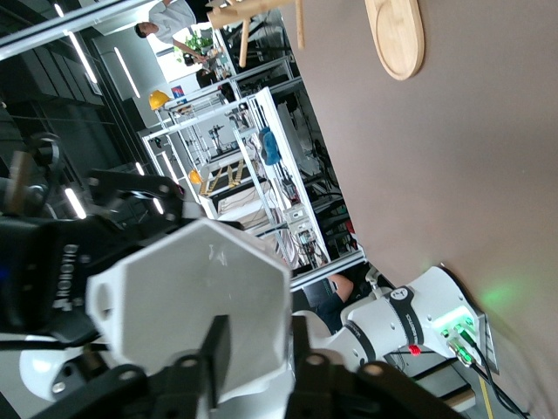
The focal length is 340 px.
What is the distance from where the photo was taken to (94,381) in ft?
0.35

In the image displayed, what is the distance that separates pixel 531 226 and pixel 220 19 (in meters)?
0.54

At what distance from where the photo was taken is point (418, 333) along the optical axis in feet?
2.32

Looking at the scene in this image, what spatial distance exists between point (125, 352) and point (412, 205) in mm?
756

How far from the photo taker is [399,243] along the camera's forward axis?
983 millimetres

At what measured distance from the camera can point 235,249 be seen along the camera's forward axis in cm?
16.7

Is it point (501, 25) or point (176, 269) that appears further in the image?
point (501, 25)

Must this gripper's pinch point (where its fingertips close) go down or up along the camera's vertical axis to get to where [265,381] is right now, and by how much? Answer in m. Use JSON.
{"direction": "down", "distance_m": 0.025}

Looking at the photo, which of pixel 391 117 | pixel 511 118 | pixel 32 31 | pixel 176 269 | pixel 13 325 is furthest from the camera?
pixel 32 31

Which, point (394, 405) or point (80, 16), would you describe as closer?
point (394, 405)

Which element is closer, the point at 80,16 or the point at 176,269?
the point at 176,269

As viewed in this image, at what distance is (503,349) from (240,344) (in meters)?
0.71

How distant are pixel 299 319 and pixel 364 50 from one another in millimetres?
715

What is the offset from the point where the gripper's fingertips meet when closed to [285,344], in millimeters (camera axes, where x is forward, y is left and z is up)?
(2, -13, -6)

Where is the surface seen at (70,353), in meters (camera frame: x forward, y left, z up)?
(0.216, 0.136, -0.092)

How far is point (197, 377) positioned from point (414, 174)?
708 mm

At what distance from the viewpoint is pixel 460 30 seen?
44.4 cm

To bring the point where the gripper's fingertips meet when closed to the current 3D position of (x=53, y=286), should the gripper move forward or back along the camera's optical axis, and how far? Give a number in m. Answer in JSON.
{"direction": "forward", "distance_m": 0.036}

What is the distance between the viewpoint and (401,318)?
70.8 centimetres

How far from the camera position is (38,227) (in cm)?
19.5

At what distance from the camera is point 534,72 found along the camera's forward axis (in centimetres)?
36.9

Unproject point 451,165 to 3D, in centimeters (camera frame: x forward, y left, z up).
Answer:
(58.9, -29.8, 8.0)

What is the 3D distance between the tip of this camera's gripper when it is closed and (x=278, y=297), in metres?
0.02

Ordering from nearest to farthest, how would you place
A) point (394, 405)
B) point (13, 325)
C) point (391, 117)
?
point (394, 405) < point (13, 325) < point (391, 117)

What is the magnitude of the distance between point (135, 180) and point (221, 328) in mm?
143

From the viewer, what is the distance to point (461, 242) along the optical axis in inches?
25.78

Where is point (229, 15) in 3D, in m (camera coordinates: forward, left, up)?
(0.505, 0.078, 0.295)
